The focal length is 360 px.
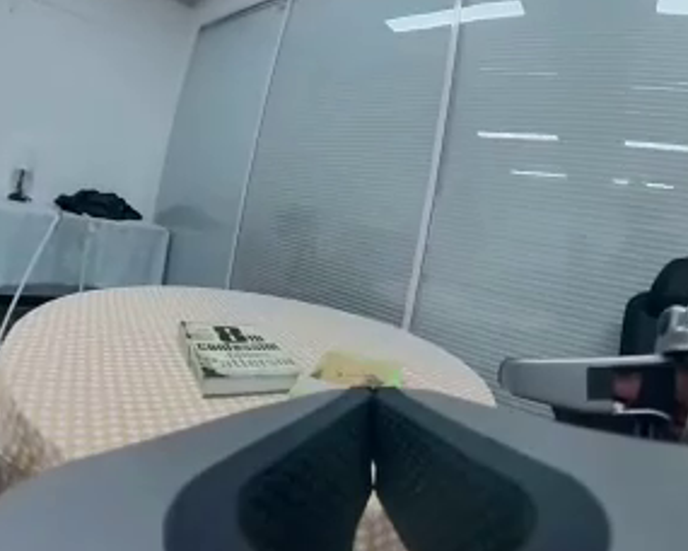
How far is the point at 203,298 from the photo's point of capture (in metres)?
1.066

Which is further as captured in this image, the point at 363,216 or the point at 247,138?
the point at 247,138

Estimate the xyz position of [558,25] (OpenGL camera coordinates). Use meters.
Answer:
(0.779, 0.879, -0.994)

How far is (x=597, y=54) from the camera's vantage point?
929mm

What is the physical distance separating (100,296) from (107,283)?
1557mm

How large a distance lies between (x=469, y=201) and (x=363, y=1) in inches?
46.74

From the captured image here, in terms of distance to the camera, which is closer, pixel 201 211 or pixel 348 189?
pixel 348 189

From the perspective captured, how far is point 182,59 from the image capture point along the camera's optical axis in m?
2.534

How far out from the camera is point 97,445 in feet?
1.187

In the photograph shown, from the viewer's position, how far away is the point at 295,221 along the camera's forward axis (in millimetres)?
1712

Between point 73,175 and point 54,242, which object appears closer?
point 54,242

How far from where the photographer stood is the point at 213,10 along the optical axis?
7.516 ft

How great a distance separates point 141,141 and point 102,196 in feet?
1.804

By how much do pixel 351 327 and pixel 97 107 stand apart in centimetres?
251.7

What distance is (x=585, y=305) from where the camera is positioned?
1010 millimetres

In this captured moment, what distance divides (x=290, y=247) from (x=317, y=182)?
1.101 feet

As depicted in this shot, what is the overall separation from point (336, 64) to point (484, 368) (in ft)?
4.907

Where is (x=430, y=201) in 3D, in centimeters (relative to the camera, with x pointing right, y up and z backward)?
(32.4, 27.0, -130.9)

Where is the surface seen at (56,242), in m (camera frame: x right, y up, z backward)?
(-1.675, 0.134, -1.833)

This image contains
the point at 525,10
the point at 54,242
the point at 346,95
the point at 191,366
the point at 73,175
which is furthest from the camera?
the point at 73,175

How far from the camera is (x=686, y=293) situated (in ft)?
2.267

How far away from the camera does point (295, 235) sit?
5.610 feet

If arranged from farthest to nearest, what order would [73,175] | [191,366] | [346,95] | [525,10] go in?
[73,175] > [346,95] > [525,10] > [191,366]
